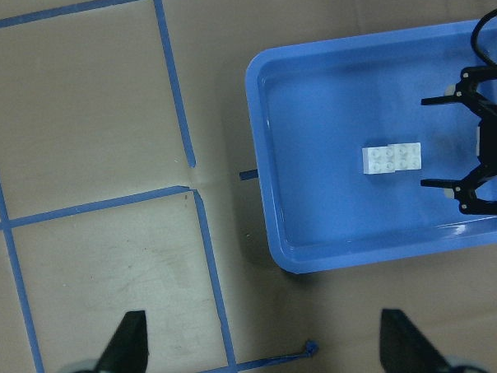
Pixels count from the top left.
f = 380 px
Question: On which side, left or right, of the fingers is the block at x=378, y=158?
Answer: Right.

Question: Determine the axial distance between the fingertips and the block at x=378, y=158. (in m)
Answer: 0.307 metres.

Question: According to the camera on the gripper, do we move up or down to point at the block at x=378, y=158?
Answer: Up.

